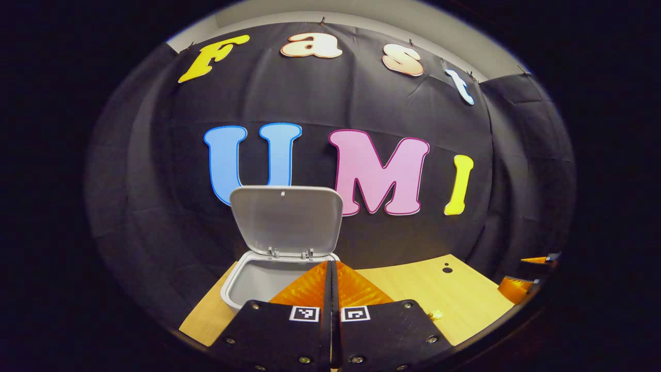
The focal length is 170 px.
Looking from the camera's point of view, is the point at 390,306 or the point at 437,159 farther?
the point at 437,159

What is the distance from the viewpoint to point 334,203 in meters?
0.266

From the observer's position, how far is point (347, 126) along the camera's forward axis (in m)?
0.498

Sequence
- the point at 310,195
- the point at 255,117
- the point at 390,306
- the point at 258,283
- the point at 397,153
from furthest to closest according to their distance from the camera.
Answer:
1. the point at 397,153
2. the point at 255,117
3. the point at 258,283
4. the point at 310,195
5. the point at 390,306

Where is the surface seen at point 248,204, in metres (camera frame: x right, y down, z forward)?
(-0.139, 0.028, 0.250)

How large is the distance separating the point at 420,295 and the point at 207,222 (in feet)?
2.920

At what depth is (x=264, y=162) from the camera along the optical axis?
1.583 feet

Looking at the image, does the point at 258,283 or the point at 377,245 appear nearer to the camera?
the point at 258,283

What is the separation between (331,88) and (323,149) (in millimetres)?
256

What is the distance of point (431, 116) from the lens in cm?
49.4

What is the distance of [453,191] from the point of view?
0.568 meters

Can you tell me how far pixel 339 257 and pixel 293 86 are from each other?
739mm

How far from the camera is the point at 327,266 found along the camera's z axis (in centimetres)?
13.5

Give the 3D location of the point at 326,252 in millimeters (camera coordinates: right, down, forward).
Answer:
(-10, 153, 332)

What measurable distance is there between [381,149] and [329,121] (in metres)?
0.199

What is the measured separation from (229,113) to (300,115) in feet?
0.826

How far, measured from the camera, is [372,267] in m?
0.641

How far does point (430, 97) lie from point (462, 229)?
0.725 m

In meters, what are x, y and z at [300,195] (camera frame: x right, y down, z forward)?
(-0.048, 0.008, 0.251)

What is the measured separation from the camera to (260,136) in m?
0.464

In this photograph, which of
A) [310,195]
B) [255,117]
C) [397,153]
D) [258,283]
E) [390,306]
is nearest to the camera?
[390,306]

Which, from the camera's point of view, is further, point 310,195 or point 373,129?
point 373,129

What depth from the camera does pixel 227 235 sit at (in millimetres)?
531
